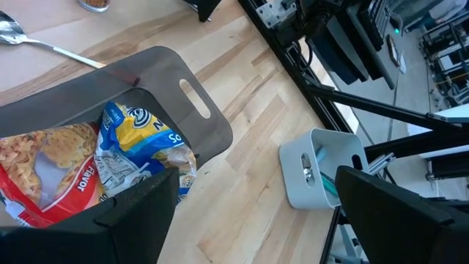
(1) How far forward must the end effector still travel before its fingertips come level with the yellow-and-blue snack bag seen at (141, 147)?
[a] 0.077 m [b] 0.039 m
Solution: a
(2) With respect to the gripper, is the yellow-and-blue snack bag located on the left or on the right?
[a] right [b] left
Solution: b
